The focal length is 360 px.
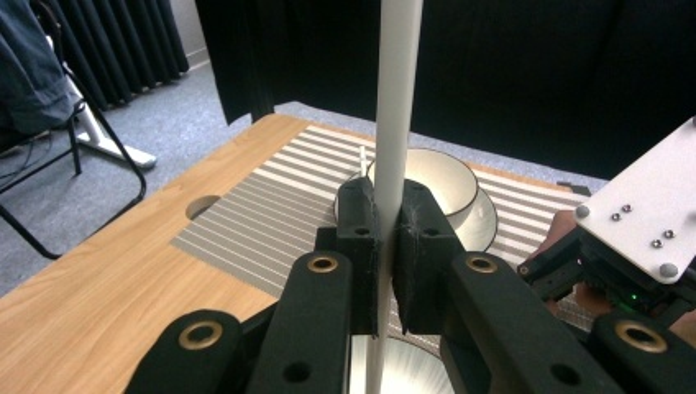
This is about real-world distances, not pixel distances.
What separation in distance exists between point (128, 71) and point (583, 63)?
2.169m

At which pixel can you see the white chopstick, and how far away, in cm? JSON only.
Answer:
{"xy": [396, 123], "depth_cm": 7.8}

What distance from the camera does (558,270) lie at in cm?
24.3

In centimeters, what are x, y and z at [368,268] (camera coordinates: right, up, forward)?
(0.5, -1.6, 8.0)

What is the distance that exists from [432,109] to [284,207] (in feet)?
3.398

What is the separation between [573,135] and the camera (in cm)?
115.4

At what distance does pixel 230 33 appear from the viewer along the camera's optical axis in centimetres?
132.8

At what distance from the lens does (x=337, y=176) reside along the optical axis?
1.618 ft

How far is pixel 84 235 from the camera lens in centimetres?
126.8

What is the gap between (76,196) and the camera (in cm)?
142.9

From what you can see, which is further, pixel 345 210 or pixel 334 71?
pixel 334 71

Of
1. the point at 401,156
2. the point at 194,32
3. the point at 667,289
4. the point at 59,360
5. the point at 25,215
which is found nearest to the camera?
the point at 401,156

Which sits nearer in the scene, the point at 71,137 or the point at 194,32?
the point at 71,137

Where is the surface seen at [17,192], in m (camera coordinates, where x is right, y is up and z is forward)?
(-1.350, 0.018, 1.447)

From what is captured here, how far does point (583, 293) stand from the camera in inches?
10.60

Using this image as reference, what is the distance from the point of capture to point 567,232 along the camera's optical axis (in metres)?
0.259

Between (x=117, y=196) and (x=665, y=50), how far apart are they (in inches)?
73.56

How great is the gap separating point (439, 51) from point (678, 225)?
45.73 inches
